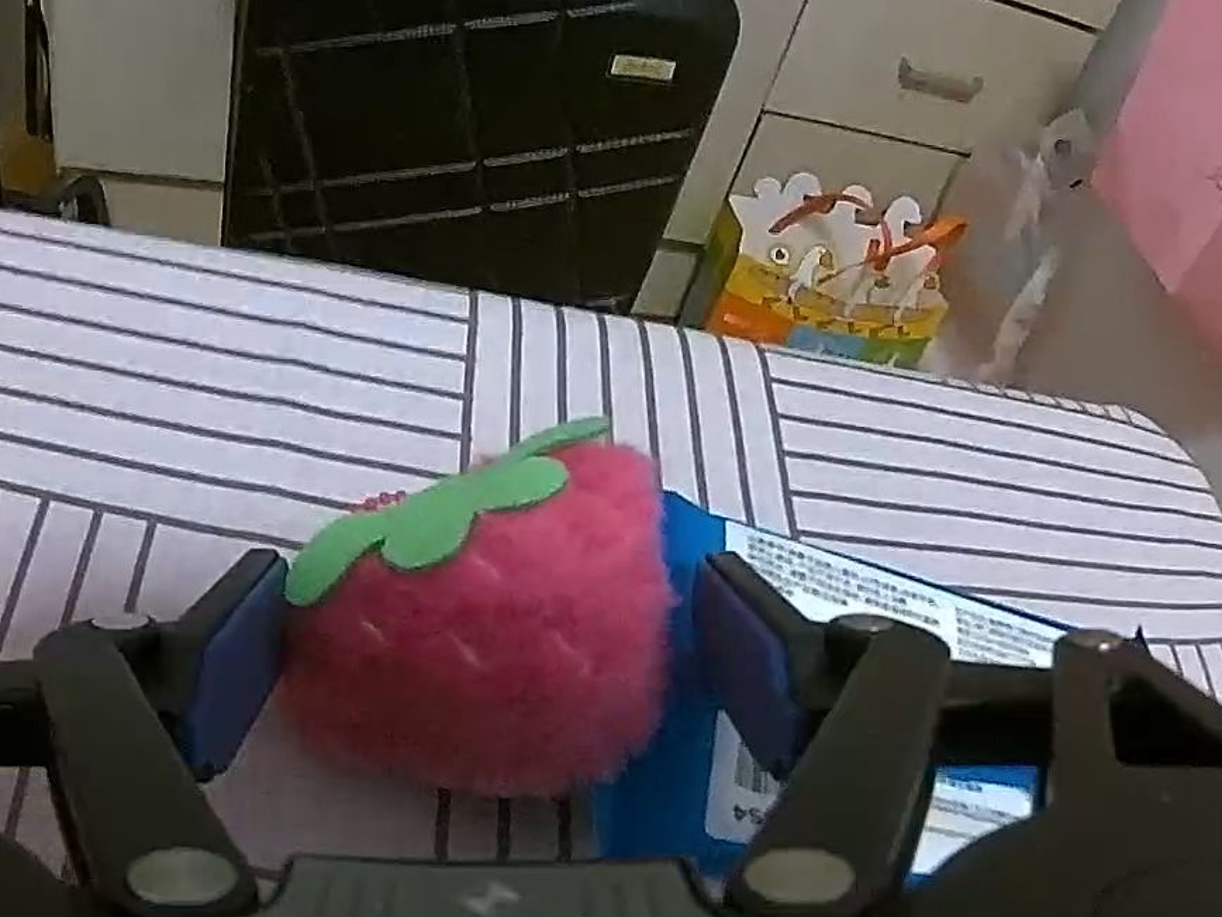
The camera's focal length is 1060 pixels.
(1) Quick check: width of the pink plush strawberry @ (476, 637)? Give it in centimetres. Use a full sentence.
Solution: To fit around the pink plush strawberry @ (476, 637), the fingers should spread 5.3 cm.
(2) What is the depth value of the black suitcase @ (476, 103)? Give it in centimetres. Use a full sentence.
Solution: The camera is separated from the black suitcase @ (476, 103) by 72.6 cm.
